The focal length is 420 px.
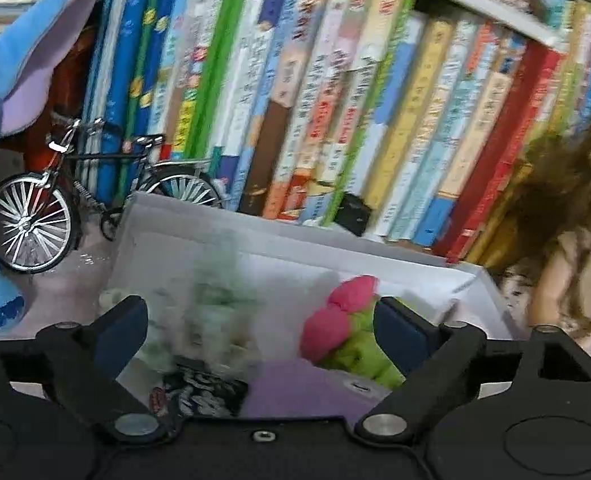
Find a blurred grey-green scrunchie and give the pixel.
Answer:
(213,296)

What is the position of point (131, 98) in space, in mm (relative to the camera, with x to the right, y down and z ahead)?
(-114, -97, 266)

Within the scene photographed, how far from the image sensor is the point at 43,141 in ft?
0.770

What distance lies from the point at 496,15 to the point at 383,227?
22.8 centimetres

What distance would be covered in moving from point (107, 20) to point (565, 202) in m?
0.373

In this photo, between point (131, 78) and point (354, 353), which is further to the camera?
point (131, 78)

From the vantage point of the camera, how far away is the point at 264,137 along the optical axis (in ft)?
1.075

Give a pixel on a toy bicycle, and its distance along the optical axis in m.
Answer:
(33,225), 0.239 m

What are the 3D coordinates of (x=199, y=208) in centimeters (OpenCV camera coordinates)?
(-6.2, -2.0, 26.7)

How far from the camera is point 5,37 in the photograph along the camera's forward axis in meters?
0.149

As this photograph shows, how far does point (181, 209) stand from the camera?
265mm

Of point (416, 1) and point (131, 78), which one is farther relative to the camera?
point (416, 1)

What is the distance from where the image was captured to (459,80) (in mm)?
323

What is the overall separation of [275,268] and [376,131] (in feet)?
0.504

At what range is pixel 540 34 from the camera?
277mm

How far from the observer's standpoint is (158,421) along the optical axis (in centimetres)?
6.2

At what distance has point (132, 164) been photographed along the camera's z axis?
0.936ft

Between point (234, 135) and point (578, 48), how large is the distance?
0.362 m

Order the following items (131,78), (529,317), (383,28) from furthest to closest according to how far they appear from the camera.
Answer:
(529,317), (383,28), (131,78)
